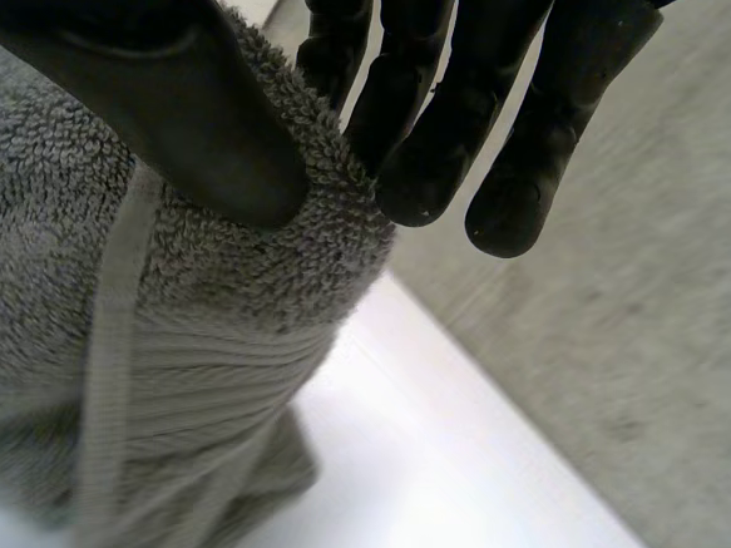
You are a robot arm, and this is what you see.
From where this photo was taken, how far away is the spot at pixel <519, 509>?
~0.412 m.
Which one is deeper in the image, the spot at pixel <492, 457> or the spot at pixel <552, 317>?
The spot at pixel <552, 317>.
Camera-to-spot at pixel <665, 258> range?
~0.501 m.
how far away is the spot at pixel <672, 63> from the camera in this shot
~0.504 m.
i need the depth for the spot at pixel <643, 414>
~0.505 m.
depth from camera for the spot at pixel <587, 257>
~0.540 m.
Between the spot at pixel <587, 257> and the spot at pixel <519, 509>, what's the distance?
~0.271 m.
how far the spot at pixel <492, 457> from the spot at pixel <672, 63>
~0.432 m.
